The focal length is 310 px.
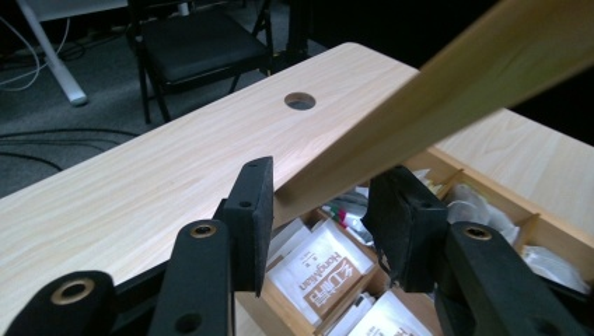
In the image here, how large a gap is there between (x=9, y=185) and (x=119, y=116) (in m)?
0.477

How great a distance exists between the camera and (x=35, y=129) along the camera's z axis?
1.289 metres

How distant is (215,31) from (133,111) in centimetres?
61.0

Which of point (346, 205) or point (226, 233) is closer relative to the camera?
point (226, 233)

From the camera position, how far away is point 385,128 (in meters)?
0.064

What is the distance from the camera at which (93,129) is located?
1316mm

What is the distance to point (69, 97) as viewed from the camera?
4.628 feet

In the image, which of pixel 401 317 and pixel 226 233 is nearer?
pixel 226 233

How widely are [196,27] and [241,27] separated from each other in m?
0.162

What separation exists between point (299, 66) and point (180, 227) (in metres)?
0.372

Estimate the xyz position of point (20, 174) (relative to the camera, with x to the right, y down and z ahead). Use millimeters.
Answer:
(-1031, 23, 1124)

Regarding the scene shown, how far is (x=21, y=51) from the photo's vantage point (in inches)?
63.60

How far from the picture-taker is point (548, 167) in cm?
40.8

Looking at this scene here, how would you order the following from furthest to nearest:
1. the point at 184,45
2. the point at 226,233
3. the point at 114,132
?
1. the point at 114,132
2. the point at 184,45
3. the point at 226,233

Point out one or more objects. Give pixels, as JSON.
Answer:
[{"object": "lid", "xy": [450, 91]}]

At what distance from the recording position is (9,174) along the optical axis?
44.08 inches

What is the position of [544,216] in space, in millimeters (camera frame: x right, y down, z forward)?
(211, 41, 258)

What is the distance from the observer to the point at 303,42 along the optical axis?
1603 mm
